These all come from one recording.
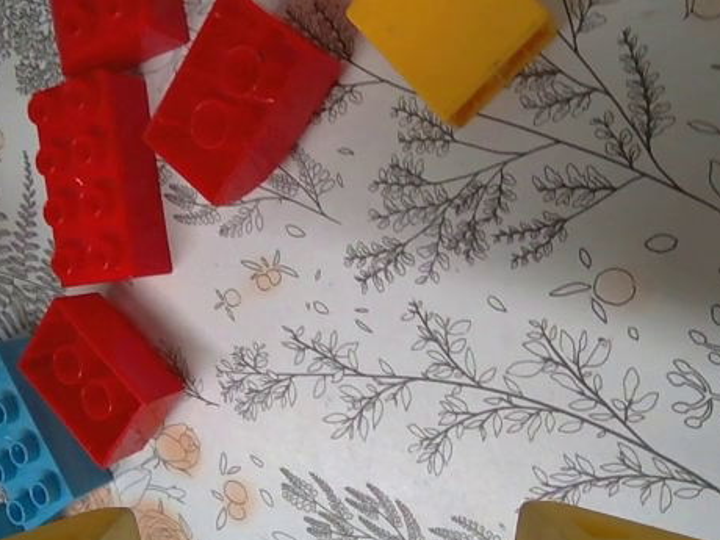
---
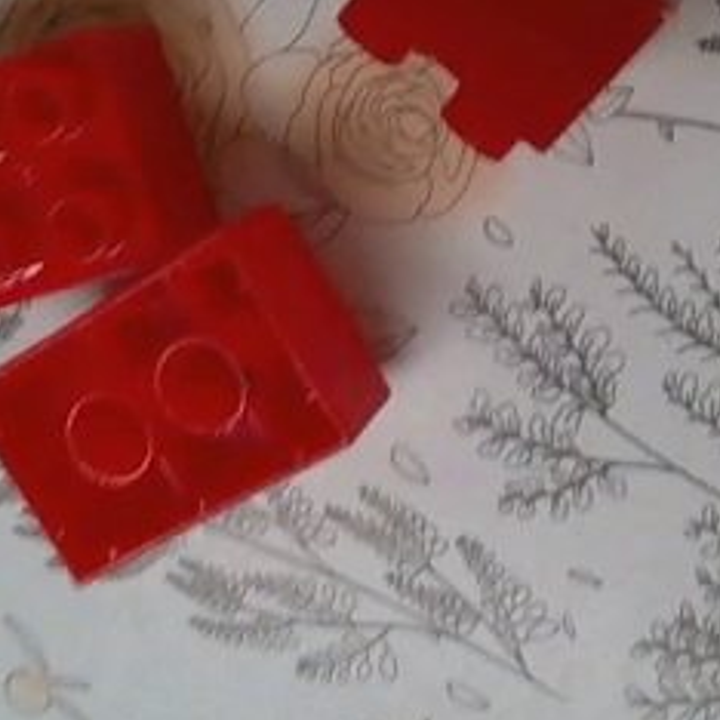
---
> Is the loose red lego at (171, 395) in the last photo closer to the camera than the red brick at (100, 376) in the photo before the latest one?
yes
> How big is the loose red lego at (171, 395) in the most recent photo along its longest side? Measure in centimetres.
roughly 5.1cm
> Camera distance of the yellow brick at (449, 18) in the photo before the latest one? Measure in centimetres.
roughly 13.8cm
